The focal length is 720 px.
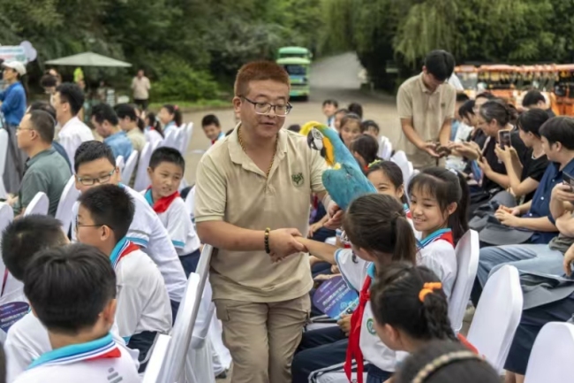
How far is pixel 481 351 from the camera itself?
244 cm

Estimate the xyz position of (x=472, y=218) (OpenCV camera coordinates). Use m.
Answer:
(1.29, 0.19, 5.02)

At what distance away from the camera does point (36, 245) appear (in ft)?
8.69

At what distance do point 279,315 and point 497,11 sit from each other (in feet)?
75.4

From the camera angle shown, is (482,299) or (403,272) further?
(482,299)

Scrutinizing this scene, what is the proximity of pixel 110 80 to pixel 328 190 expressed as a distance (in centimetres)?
2327

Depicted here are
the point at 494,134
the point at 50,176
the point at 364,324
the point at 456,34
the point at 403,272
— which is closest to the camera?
the point at 403,272

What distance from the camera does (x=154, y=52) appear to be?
27719 mm

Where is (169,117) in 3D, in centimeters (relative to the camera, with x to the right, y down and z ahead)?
(-159, -101, 980)

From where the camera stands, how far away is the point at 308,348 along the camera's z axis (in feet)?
9.64

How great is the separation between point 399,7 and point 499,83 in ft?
37.4

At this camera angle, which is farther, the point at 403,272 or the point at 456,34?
the point at 456,34

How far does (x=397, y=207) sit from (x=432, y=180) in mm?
620

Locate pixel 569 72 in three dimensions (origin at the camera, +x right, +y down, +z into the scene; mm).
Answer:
(5677, -2399, 14547)

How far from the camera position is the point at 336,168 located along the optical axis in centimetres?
278

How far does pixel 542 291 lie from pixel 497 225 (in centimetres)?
131

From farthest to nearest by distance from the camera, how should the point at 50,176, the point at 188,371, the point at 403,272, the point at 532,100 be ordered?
the point at 532,100, the point at 50,176, the point at 188,371, the point at 403,272

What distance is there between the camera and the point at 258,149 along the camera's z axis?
2.90 meters

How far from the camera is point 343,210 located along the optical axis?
2707 mm

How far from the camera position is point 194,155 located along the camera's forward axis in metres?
12.4

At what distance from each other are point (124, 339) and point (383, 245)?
1.07m

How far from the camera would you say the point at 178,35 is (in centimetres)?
2858

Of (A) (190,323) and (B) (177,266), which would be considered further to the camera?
(B) (177,266)
